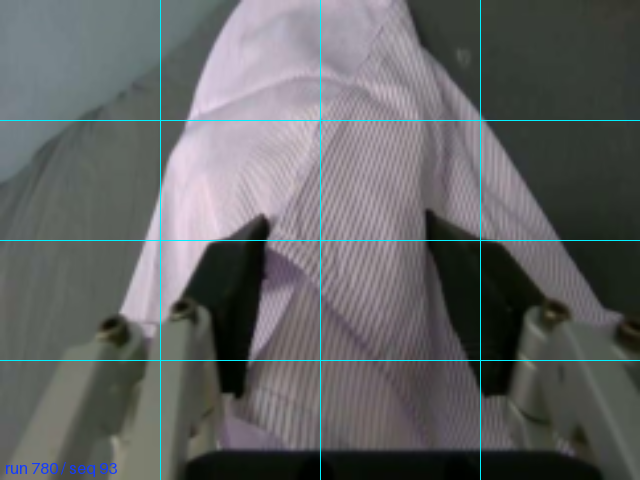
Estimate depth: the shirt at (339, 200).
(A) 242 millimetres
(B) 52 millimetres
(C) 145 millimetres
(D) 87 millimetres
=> C
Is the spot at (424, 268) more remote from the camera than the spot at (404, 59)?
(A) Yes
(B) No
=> B
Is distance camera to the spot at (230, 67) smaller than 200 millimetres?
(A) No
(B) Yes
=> A
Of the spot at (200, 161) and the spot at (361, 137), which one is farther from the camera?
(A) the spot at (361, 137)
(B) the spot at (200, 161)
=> B
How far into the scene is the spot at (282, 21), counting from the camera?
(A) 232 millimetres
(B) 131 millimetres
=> A
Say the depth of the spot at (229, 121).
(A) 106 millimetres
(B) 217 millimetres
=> B
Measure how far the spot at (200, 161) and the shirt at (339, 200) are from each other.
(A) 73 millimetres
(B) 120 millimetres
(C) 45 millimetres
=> B
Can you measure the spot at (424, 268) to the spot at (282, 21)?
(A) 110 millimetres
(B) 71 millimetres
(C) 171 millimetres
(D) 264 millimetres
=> C
